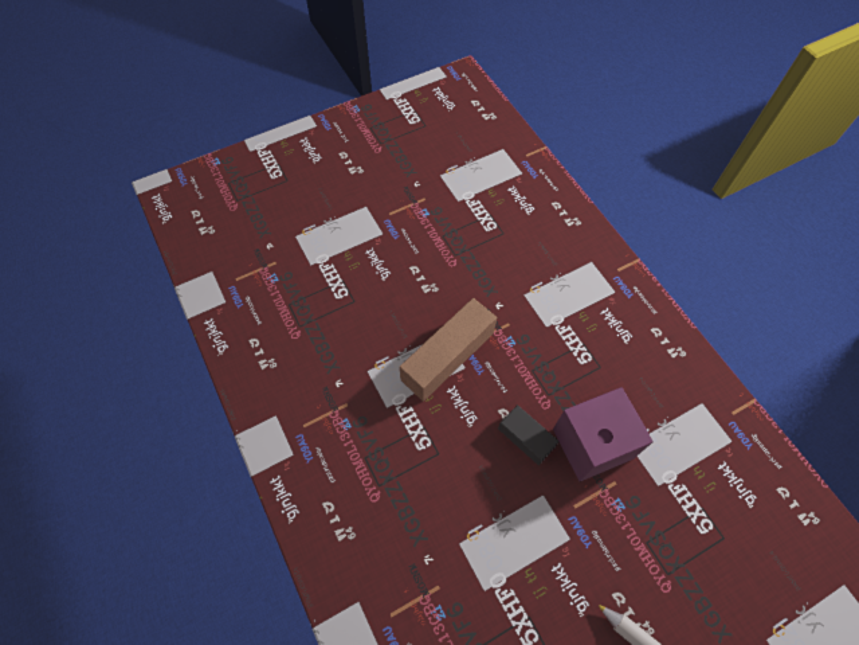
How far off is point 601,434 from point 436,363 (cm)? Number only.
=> 18
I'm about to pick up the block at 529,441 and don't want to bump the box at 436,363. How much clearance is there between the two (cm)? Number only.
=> 8
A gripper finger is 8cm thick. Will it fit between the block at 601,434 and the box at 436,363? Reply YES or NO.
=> YES.
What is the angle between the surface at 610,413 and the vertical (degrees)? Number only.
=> 90
